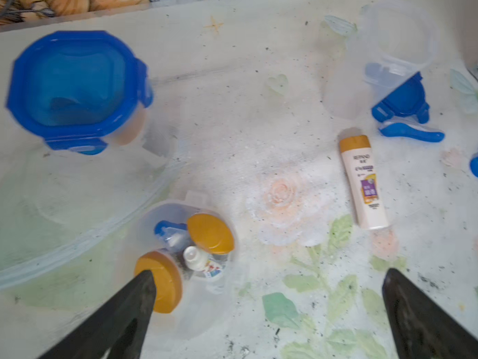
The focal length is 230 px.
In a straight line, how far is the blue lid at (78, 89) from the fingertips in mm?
Approx. 180 millimeters.
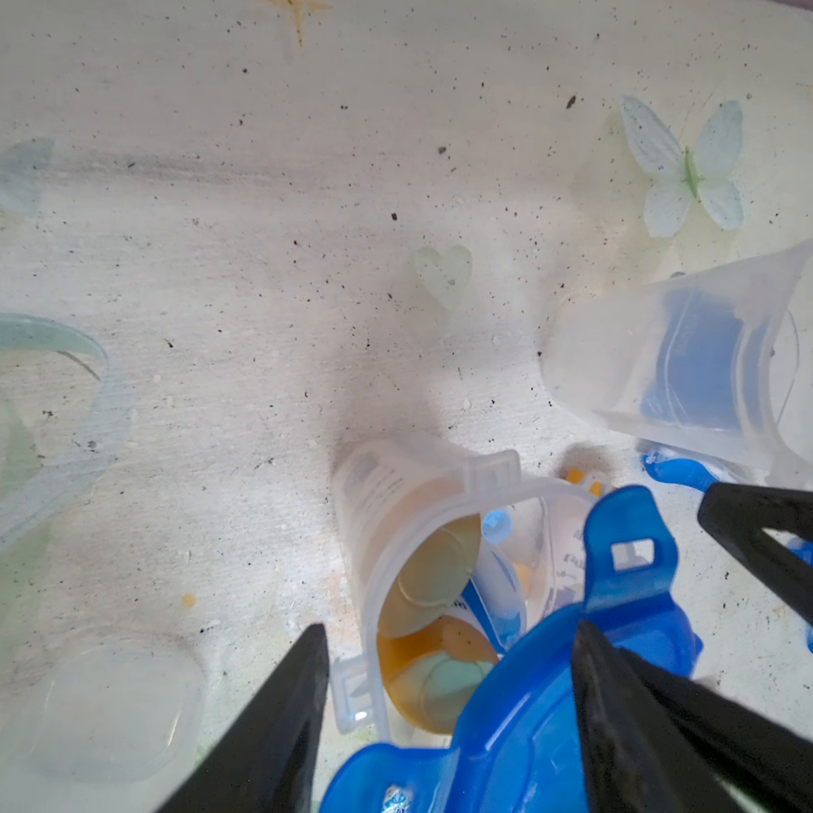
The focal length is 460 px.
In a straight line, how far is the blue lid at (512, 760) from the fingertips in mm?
Approx. 27 millimeters.
